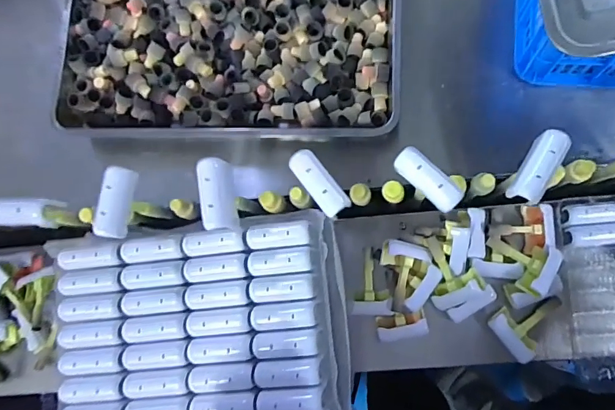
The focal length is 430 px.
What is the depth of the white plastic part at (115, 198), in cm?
47.1
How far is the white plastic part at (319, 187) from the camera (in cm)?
44.5
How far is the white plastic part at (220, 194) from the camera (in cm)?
47.0
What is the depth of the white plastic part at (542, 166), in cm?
43.4
